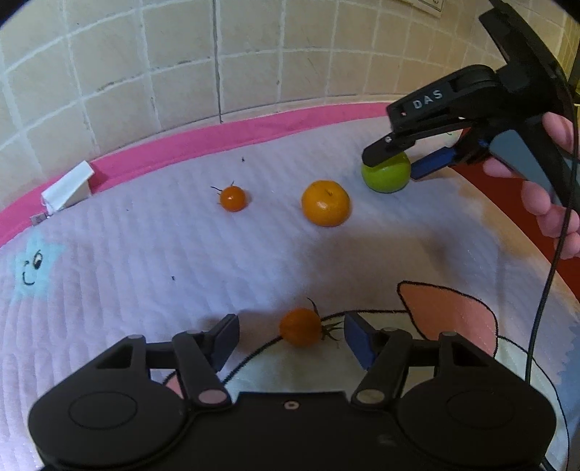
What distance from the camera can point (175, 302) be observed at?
0.160m

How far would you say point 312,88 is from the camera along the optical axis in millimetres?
307

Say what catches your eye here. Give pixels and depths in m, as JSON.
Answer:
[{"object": "quilted mat", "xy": [144, 253], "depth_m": 0.179}, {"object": "green fruit", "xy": [385, 177], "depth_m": 0.232}, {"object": "white tag", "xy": [66, 191], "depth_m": 0.182}, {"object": "small orange tomato", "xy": [299, 326], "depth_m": 0.145}, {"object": "mandarin", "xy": [326, 202], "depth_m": 0.201}]

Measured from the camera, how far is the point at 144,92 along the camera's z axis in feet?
0.663

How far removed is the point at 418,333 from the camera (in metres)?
0.164

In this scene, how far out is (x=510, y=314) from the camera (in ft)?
0.583

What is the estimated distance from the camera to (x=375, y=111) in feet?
1.136

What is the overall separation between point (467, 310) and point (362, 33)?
0.360 meters

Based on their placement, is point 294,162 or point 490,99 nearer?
point 490,99

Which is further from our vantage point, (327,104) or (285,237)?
(327,104)

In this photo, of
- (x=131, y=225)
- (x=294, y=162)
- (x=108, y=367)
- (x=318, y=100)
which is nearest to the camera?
(x=108, y=367)

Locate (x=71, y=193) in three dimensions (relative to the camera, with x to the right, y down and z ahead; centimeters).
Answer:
(-20.8, -5.8, 18.5)

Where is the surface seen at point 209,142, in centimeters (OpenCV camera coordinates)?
(-8.7, -11.8, 25.6)

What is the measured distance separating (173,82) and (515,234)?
0.427m

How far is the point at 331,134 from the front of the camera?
30.2 centimetres

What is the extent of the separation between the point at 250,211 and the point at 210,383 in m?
0.167

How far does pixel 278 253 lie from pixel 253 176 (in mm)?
92

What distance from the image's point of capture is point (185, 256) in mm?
182
